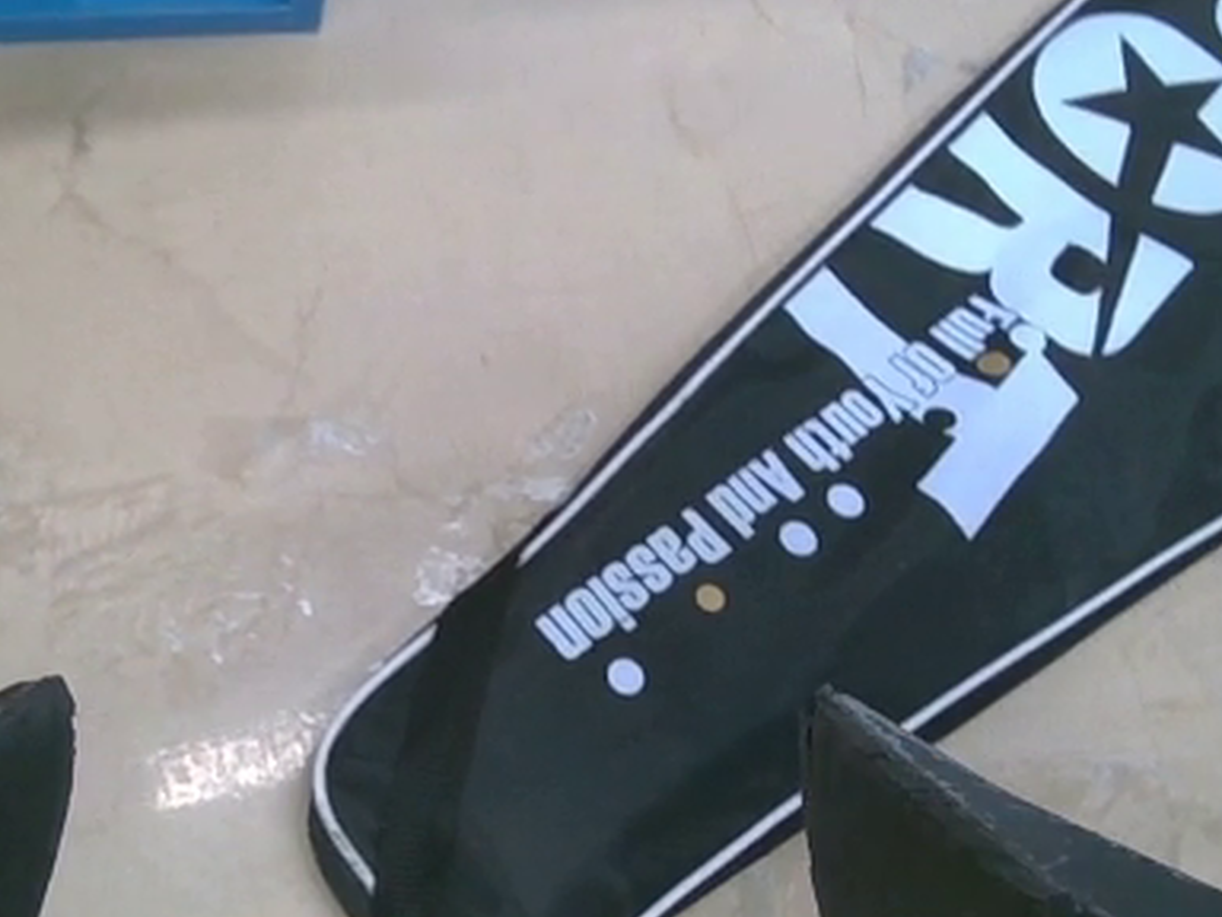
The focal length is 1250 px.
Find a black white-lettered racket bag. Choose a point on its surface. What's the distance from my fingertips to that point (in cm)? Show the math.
Where the fingertips would meet: at (432, 715), depth ~ 14.8 cm
Black white-lettered racket bag: at (1185, 253), depth ~ 48.3 cm
Forward = object depth - fingertip depth = 48.3 - 14.8 = 33.5 cm
Right of the fingertips ~ 27.7 cm
Down from the fingertips ~ -12.5 cm
Straight-line distance = sqrt(forward**2 + right**2 + down**2) = sqrt(33.5**2 + 27.7**2 + (-12.5)**2) = 45.2 cm
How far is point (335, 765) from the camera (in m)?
0.342
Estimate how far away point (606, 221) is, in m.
0.454
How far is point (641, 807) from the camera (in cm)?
34.6
